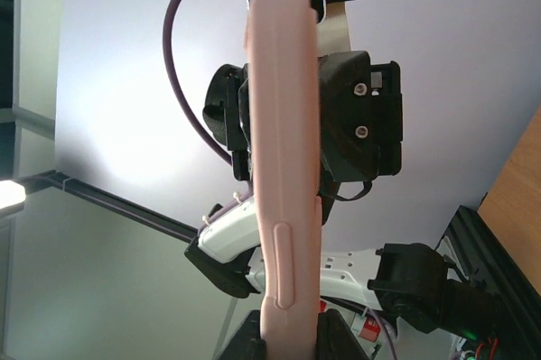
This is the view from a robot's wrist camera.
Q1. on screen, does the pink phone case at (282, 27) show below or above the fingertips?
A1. Above.

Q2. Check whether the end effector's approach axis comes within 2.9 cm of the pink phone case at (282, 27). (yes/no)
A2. No.

